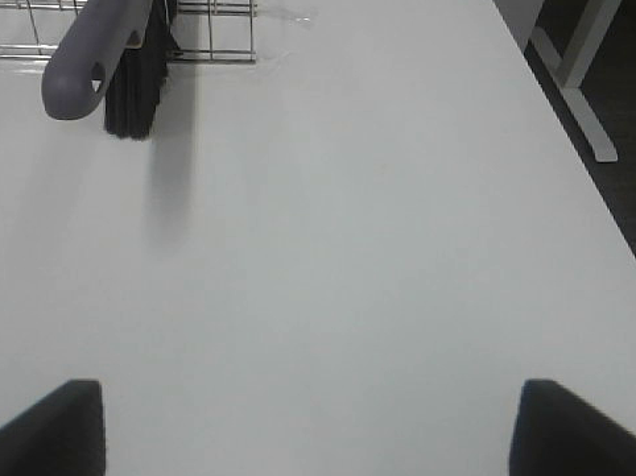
Input: need to line up on the brush at (x=106, y=42), how much each way
I need it in centimetres. A rough figure will do.
Output: Left: 11 cm; up: 5 cm.
Input: Project the fingertip-to-brush at (x=106, y=42) vector onto the approach axis: how long is it? I need it in centimetres. A rough figure will do.
Output: About 29 cm.
